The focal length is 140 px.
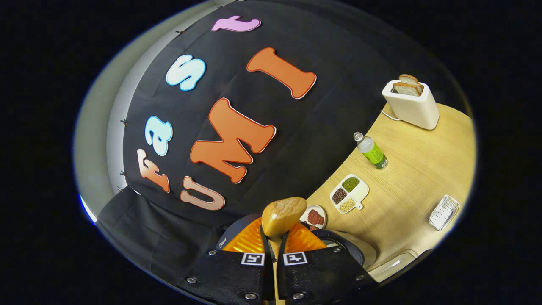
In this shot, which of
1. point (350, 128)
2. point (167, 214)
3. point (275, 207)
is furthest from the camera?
point (167, 214)

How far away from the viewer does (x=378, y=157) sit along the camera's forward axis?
1.206ft

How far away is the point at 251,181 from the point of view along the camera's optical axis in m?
0.70

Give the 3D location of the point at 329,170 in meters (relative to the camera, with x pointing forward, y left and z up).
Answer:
(0.695, -0.317, -0.096)

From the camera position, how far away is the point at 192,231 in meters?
0.77

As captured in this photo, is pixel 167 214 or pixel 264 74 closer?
pixel 264 74

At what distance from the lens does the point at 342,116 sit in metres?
0.57

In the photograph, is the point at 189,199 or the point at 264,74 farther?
the point at 189,199

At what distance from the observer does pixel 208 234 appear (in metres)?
0.82

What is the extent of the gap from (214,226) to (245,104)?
1068 mm

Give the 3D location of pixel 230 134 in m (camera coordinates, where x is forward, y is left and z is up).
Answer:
(0.576, 0.185, 0.109)

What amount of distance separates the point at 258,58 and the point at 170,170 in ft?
2.72

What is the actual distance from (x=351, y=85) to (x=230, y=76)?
0.57 m

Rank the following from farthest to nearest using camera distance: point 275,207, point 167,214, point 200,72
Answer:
point 167,214 > point 200,72 > point 275,207

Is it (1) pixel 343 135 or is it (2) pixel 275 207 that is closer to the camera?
(2) pixel 275 207

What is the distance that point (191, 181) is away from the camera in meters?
0.68

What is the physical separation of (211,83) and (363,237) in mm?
901

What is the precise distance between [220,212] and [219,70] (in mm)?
953

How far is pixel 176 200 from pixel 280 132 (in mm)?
912

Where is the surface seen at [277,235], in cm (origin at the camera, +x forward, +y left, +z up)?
(9.7, -0.4, -7.7)

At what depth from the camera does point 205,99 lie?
500 millimetres

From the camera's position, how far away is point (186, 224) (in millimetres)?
791

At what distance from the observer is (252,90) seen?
0.50m
